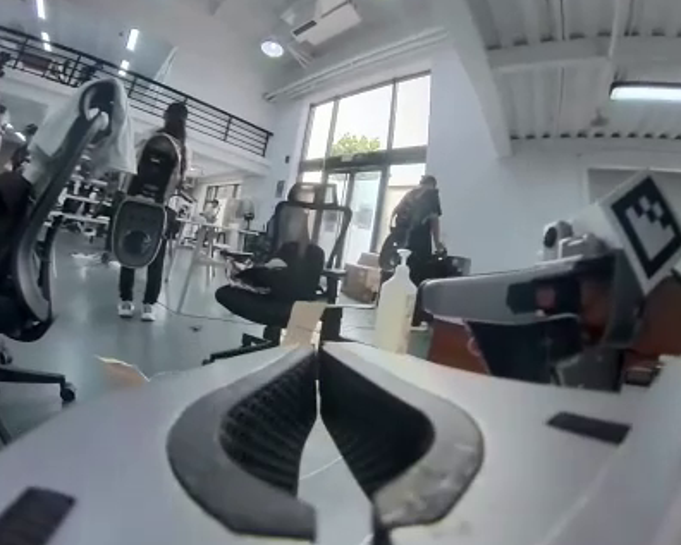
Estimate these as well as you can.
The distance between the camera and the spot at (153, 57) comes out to 361 centimeters.
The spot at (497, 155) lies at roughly 320 centimeters from the camera.
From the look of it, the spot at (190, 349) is 139 centimeters from the camera.
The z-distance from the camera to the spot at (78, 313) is 127 centimeters.
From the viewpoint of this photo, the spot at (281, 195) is 550 centimeters away.
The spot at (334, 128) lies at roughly 510 centimeters from the camera.
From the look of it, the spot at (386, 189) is 458 centimeters from the camera.
